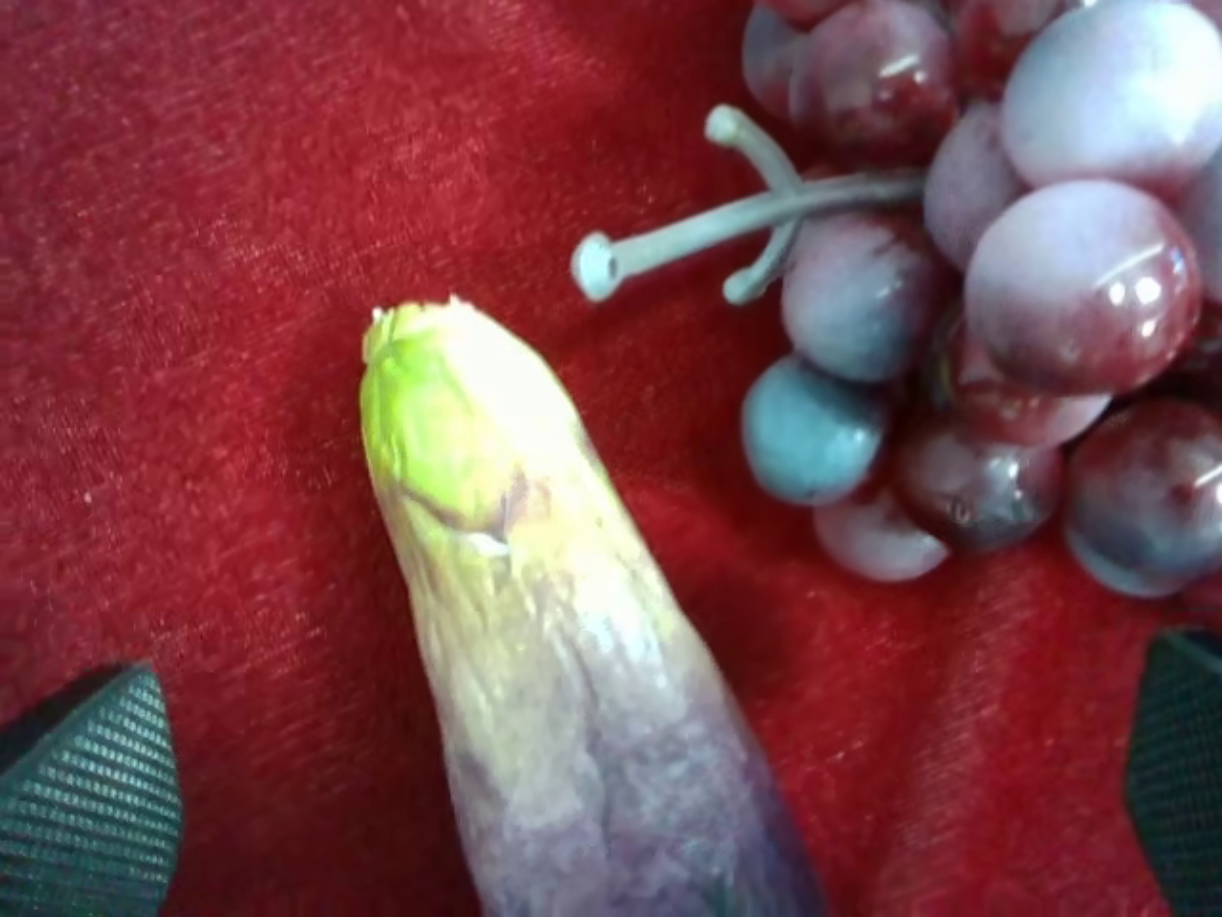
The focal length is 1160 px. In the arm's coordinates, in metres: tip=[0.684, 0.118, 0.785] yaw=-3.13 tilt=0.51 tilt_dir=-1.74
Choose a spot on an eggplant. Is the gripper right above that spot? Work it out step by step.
Eggplant: at (613, 788)
Going straight down, the gripper lands at: (648, 726)
Gap right in the picture ≈ -0.004 m
Gap up in the picture ≈ -0.006 m
Picture right, in the arm's axes = (cos(yaw), sin(yaw)) = (cos(-3.13), sin(-3.13)) = (-1.000, -0.012)
Picture up, in the arm's axes = (-sin(yaw), cos(yaw)) = (0.012, -1.000)
Move = gap right × picture right + gap up × picture up = -0.004 × (-1.000, -0.012) + (-0.006) × (0.012, -1.000) = (0.004, 0.006) m
New position = tip + move = (0.684, 0.118) + (0.004, 0.006) = (0.688, 0.124) m
Distance to move = √(0.004² + 0.006²) = 0.007 m
Lined up (within 0.02 m)? 0.007 < 0.02, so yes
